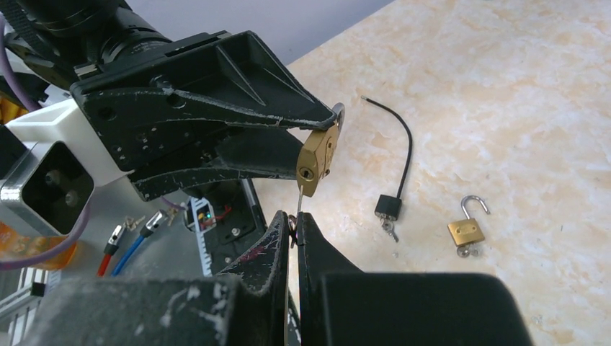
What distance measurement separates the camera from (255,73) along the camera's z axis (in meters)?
0.183

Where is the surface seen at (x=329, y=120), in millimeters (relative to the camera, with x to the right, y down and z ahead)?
(12, -28, 158)

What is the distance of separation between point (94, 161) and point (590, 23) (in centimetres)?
71.9

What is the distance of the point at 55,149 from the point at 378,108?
508 millimetres

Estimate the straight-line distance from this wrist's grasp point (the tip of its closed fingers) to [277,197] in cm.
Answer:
42.3

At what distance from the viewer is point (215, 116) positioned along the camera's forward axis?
161mm

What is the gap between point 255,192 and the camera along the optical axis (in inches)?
23.40

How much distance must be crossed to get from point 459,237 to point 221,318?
0.440m

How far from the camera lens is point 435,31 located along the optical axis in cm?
62.4

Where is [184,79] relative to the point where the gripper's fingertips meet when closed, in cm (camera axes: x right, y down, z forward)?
(-6.3, -7.4, 2.4)

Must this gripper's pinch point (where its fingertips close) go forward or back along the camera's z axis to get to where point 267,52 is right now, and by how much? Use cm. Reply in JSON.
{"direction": "forward", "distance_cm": 3.2}

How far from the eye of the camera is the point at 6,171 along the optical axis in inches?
5.85

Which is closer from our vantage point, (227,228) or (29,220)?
(29,220)

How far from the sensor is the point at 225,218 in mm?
575

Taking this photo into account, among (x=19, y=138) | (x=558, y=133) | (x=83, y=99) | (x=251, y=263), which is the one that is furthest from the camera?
(x=558, y=133)

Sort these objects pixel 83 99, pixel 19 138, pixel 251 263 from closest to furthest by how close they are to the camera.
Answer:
pixel 251 263 → pixel 83 99 → pixel 19 138

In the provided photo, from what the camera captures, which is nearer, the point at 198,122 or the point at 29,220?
the point at 29,220

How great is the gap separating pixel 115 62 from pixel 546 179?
19.81 inches

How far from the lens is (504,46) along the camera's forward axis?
21.53 inches

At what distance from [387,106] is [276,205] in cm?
27.5

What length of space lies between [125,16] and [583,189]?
0.535m

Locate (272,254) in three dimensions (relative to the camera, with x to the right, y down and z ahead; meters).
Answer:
(-0.010, 0.023, 0.092)

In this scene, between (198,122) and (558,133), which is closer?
(198,122)

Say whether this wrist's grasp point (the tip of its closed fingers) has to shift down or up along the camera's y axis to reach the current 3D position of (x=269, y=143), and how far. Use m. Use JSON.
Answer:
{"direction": "up", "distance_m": 0.041}

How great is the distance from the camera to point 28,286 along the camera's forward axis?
2.141 feet

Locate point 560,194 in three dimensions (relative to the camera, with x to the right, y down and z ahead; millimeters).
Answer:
(334, 26, 403)

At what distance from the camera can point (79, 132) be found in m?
0.173
